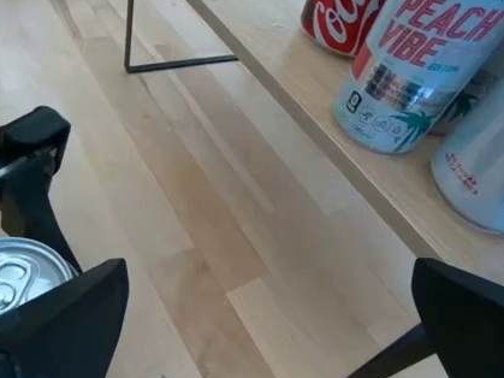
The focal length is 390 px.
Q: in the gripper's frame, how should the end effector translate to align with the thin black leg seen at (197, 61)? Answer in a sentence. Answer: To face the thin black leg seen at (197, 61) head-on, the hand should translate 6 centimetres left and 6 centimetres up.
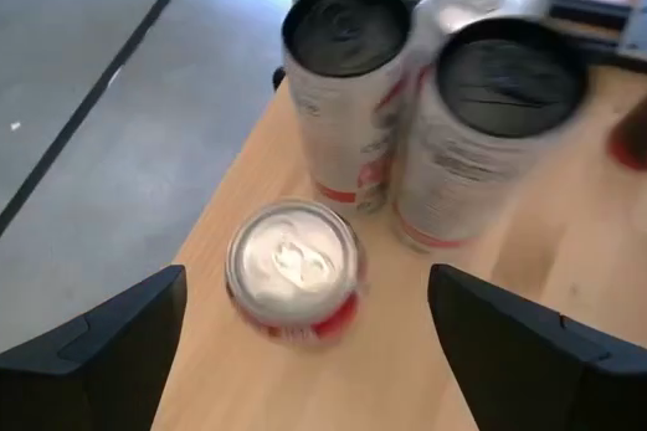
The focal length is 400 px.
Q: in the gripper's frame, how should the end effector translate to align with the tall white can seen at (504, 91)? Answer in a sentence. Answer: To face the tall white can seen at (504, 91) head-on, the hand should translate 7 centimetres right and 5 centimetres up.
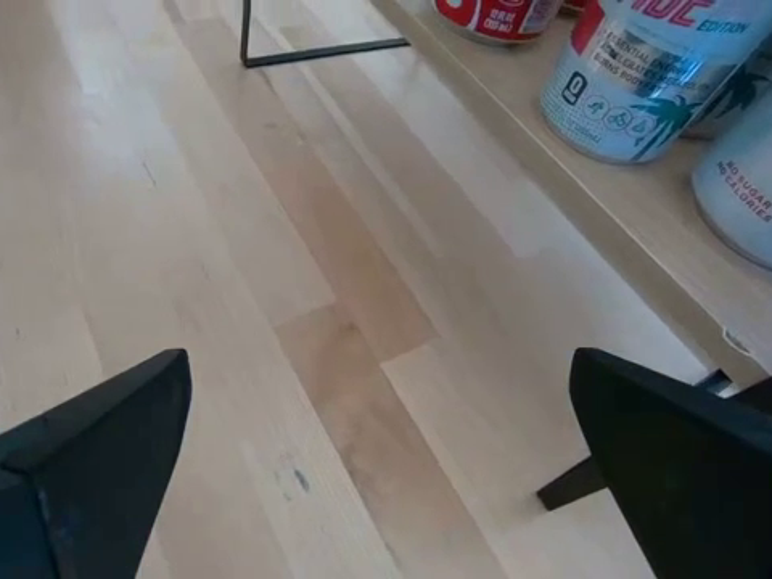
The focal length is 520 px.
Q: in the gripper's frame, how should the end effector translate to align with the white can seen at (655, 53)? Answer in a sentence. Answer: To face the white can seen at (655, 53) head-on, the hand should translate 10 centimetres right and 7 centimetres up.
